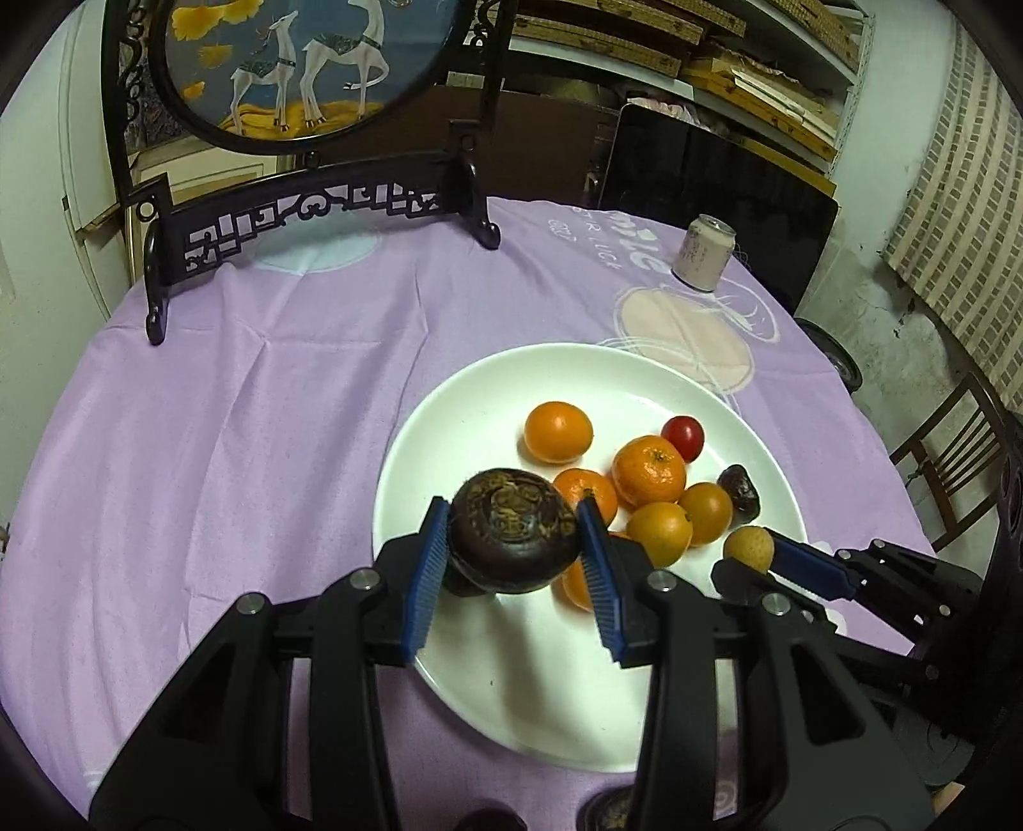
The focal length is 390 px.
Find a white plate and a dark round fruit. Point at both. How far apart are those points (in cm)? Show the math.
White plate: at (523, 667), depth ≈ 15.2 cm
Dark round fruit: at (513, 535), depth ≈ 10.2 cm
Offset across the image ≈ 8.6 cm
Depth offset = 15.2 - 10.2 = 5.0 cm
Total distance = √(offset across the image² + depth offset²) = √(8.6² + 5.0²) = 9.9 cm
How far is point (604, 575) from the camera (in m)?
0.08
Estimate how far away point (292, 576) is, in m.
0.16
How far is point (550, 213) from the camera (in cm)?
52.0
